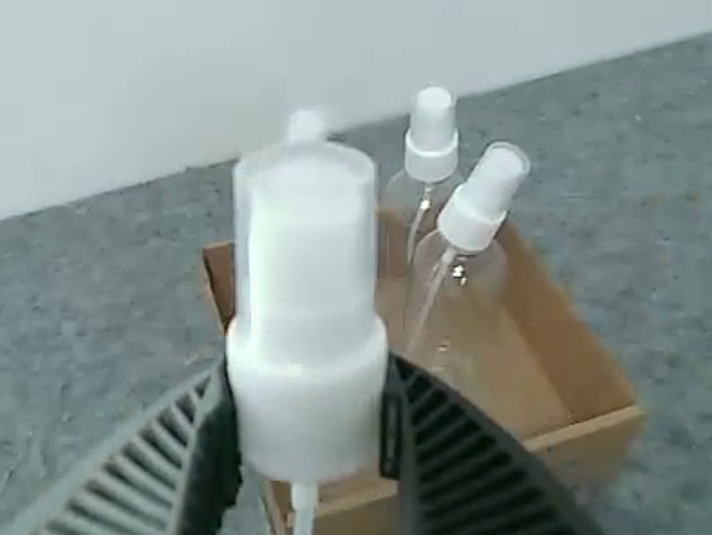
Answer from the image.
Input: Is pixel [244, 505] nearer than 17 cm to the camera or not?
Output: no
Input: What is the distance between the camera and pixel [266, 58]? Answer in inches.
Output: 19.8 in
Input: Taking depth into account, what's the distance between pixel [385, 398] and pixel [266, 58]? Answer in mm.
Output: 413 mm
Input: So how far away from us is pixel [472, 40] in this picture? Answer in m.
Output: 0.566 m
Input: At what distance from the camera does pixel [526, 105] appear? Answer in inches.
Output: 23.3 in
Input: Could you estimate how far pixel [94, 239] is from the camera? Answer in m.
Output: 0.487 m
